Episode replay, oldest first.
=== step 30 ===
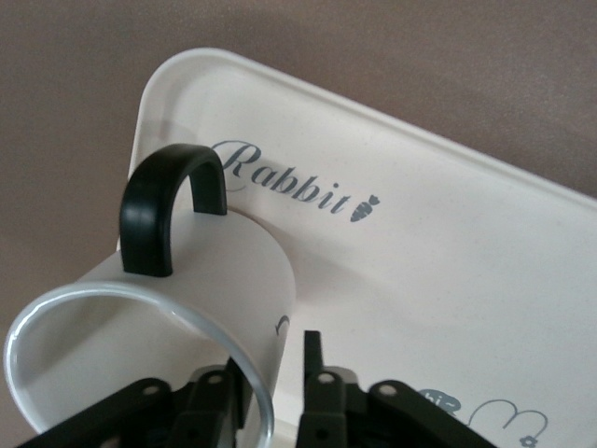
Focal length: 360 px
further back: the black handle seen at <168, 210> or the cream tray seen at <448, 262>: cream tray
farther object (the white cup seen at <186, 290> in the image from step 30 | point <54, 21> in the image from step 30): point <54, 21> in the image from step 30
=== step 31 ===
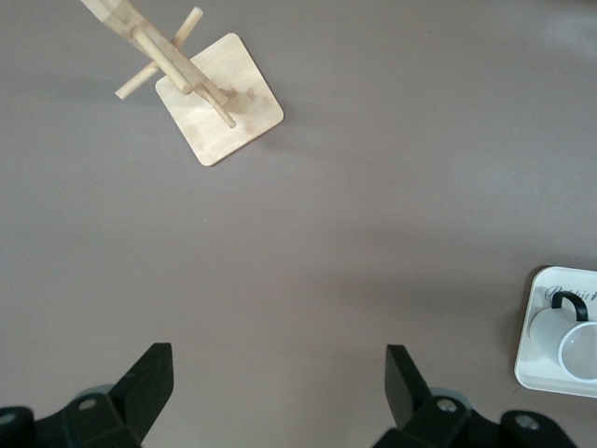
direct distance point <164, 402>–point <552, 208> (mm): 666
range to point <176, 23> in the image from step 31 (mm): 588
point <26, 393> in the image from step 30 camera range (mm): 128
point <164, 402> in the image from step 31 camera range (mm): 144
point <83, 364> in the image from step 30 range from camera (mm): 146
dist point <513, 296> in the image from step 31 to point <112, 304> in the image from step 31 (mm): 707
